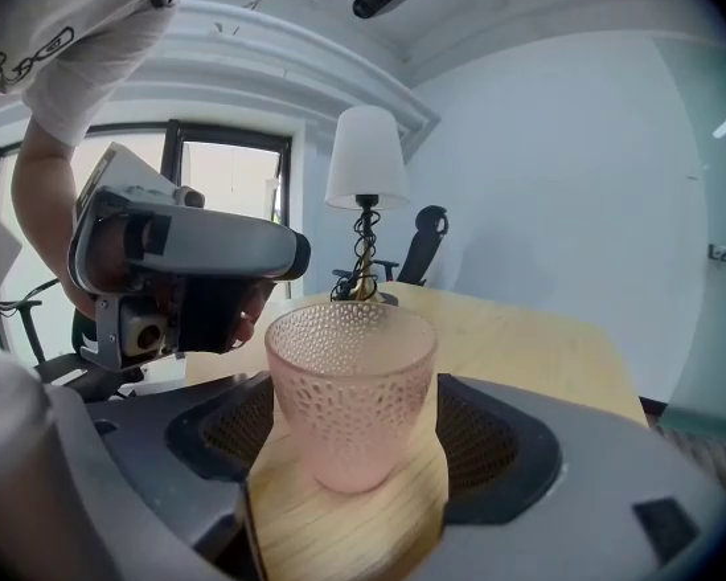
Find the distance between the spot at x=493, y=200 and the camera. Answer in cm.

Around 119.0 cm.

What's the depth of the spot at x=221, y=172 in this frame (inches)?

Roughly 46.7 in from the viewpoint.

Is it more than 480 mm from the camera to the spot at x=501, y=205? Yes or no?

yes

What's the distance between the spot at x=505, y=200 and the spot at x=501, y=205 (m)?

They're about 0.045 m apart.

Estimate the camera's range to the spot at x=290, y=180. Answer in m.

Estimated at 1.378 m.

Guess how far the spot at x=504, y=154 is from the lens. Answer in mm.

The depth is 1049 mm.

